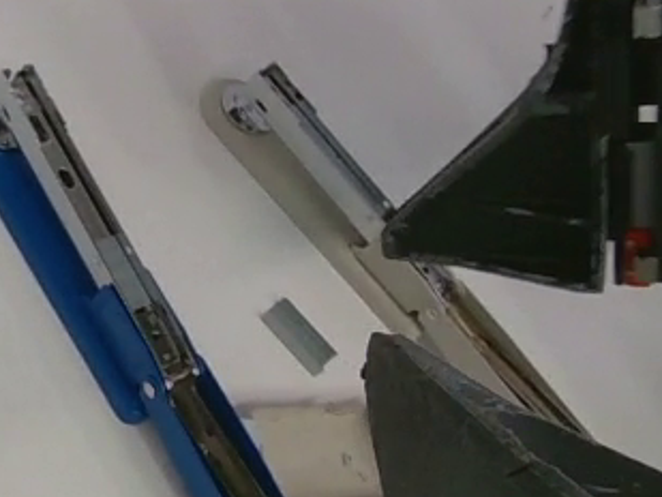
How much distance separates the camera from the surface at x=106, y=67?
Answer:
0.418 m
what is distance of the surface at x=600, y=275 to the camera
Answer:
0.325 m
What's the straight distance from the surface at x=333, y=418 over to the surface at x=114, y=114?
Answer:
0.164 m
